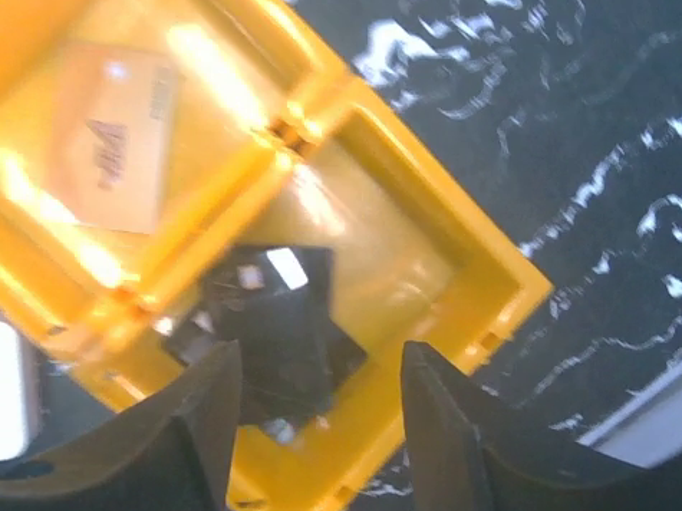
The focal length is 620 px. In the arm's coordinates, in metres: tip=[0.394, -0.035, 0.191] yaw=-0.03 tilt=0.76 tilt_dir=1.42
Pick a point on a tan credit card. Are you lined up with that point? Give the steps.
Tan credit card: at (118, 85)
Where the gripper would land if it went straight down: (271, 271)
Gap right in the picture ≈ -0.071 m
Gap up in the picture ≈ 0.091 m
Picture right, in the arm's axes = (cos(yaw), sin(yaw)) = (cos(-0.03), sin(-0.03)) = (1.000, -0.030)
Picture up, in the arm's axes = (-sin(yaw), cos(yaw)) = (0.030, 1.000)
Move = gap right * picture right + gap up * picture up = -0.071 * (1.000, -0.030) + 0.091 * (0.030, 1.000) = (-0.068, 0.093) m
Target = tip + move = (0.394, -0.035) + (-0.068, 0.093) = (0.326, 0.058) m
Length of the move = sqrt((-0.068)^2 + 0.093^2) = 0.115 m
Lined up (within 0.02 m)? 0.115 >= 0.02, so no
